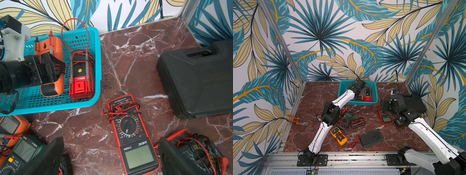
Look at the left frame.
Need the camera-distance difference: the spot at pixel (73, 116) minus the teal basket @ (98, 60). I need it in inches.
The camera's distance to the spot at pixel (73, 116) is greater than its distance to the teal basket @ (98, 60) by 2.0 inches.
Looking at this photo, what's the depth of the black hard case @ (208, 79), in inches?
Measured from the camera, the black hard case @ (208, 79) is 10.9 inches away.
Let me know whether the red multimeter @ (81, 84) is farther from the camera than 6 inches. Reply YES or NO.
YES
